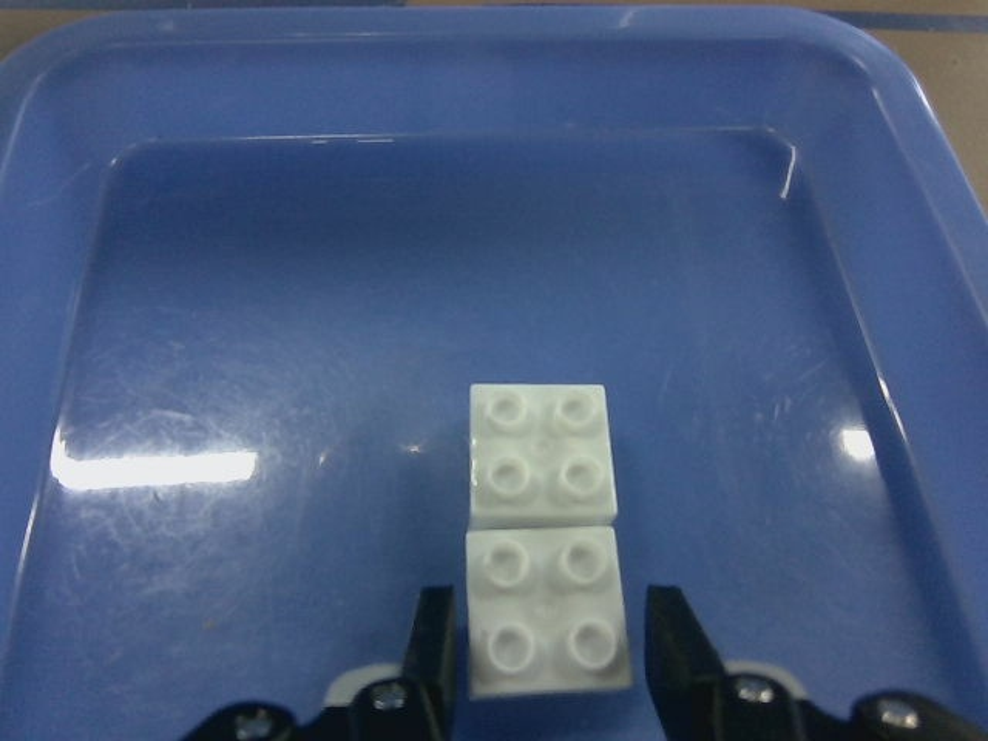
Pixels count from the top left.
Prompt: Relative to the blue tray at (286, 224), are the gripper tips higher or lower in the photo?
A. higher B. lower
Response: B

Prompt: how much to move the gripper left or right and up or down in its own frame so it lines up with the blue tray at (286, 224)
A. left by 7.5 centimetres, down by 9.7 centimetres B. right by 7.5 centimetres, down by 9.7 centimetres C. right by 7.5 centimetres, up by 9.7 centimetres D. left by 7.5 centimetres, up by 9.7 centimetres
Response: D

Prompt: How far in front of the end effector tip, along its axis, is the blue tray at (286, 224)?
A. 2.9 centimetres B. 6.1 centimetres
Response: B

